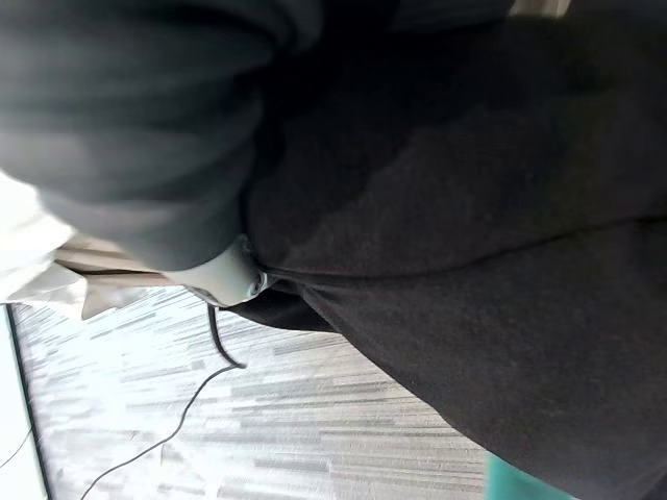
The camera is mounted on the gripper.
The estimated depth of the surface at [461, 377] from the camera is 88 millimeters.
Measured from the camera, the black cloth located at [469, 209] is 90 millimeters away.
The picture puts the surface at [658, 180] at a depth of 69 millimeters.
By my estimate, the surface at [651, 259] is 64 millimeters from the camera.
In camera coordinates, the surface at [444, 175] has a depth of 90 millimeters.
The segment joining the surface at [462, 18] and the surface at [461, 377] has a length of 95 millimeters.
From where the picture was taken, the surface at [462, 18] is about 79 millimeters away.
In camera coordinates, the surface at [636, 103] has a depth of 87 millimeters.
